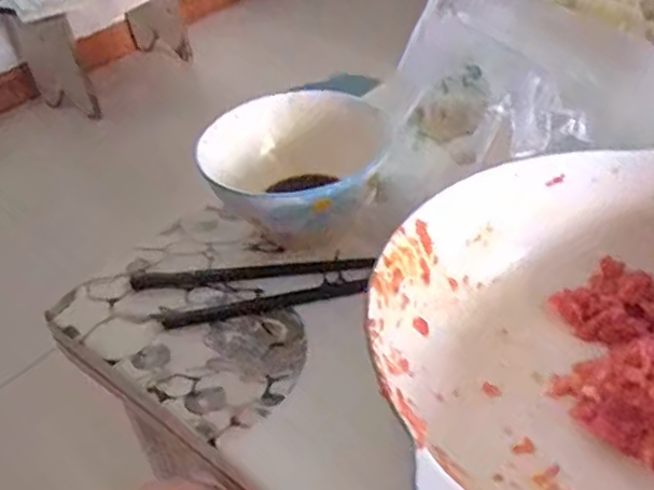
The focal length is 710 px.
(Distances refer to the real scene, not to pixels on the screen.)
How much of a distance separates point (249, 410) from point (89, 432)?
34.85 inches

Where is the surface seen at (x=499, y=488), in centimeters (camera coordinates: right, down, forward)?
(7.1, 10.0, 29.2)

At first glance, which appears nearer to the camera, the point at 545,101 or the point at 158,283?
the point at 545,101

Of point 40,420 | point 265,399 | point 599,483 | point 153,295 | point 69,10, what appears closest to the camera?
point 599,483

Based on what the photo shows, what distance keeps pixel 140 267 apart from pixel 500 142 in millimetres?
226

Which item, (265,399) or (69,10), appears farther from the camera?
(69,10)

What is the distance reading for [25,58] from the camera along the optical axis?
1551 millimetres

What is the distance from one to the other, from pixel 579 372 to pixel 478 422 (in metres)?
0.05

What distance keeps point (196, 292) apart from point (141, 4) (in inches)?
58.21

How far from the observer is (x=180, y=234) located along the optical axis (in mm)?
466

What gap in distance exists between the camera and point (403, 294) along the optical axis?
32.8 cm

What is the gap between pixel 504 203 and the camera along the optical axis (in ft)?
1.19

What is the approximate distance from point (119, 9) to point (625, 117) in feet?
4.81

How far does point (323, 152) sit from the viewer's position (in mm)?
483

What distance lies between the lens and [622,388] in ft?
0.96

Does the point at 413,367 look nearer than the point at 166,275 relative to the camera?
Yes

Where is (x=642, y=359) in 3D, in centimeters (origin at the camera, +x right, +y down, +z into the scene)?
(13.3, 4.8, 29.7)

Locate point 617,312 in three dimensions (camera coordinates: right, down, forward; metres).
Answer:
(0.140, 0.033, 0.339)

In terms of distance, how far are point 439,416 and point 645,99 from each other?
24.8 cm

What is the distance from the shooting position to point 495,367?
1.125 feet

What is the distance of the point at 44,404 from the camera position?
1.06 meters

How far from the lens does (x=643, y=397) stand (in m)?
0.28

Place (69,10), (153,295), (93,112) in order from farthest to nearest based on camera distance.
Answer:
(93,112) > (69,10) > (153,295)
